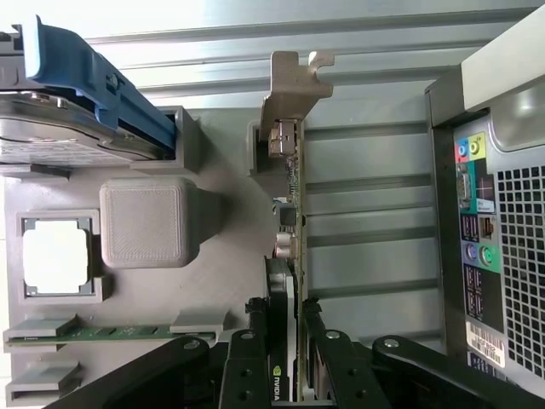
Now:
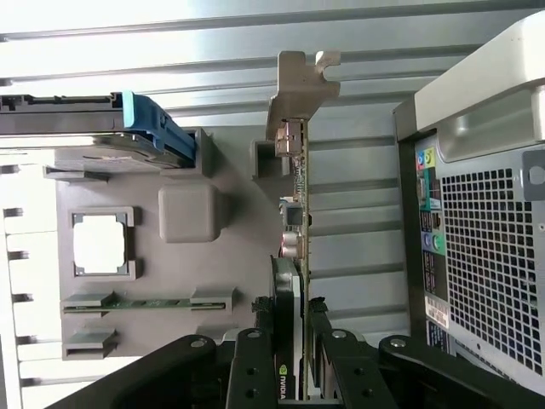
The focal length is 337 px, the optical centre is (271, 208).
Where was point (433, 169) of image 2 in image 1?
[482, 161]
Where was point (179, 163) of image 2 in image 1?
[153, 152]
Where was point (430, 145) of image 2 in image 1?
[478, 130]
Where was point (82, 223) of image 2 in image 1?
[34, 230]
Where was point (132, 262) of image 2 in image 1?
[98, 280]
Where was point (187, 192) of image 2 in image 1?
[144, 190]
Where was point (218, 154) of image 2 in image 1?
[207, 144]
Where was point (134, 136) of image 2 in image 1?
[60, 101]
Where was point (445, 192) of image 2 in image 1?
[503, 191]
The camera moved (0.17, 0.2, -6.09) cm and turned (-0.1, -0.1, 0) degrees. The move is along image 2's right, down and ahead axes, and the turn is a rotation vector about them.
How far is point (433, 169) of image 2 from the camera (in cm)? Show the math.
Match in image 1: (482, 161)
Lens distortion: small
Corrected for the turn = (482, 161) rotated by (0.1, 0.1, 0) degrees = (483, 160)
Parallax in x = 483 - 433 = 50 px
Pixels from centre = 483 - 271 = 212 px
Depth = (focal length * move right - pixels from centre * move ahead) / parallax = (337 * 0.17 - 212 * (-6.09)) / 50 = (57.29 - (-1291.08)) / 50 = 1348.37 / 50 = 27.0 cm
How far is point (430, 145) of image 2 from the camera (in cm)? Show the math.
Match in image 1: (478, 130)
Lens distortion: small
Corrected for the turn = (478, 130) rotated by (0.1, 0.1, 0) degrees = (479, 129)
Parallax in x = 479 - 430 = 49 px
Pixels from centre = 479 - 271 = 208 px
Depth = (focal length * move right - pixels from centre * move ahead) / parallax = (337 * 0.17 - 208 * (-6.09)) / 49 = (57.29 - (-1266.72)) / 49 = 1324.01 / 49 = 27.0 cm
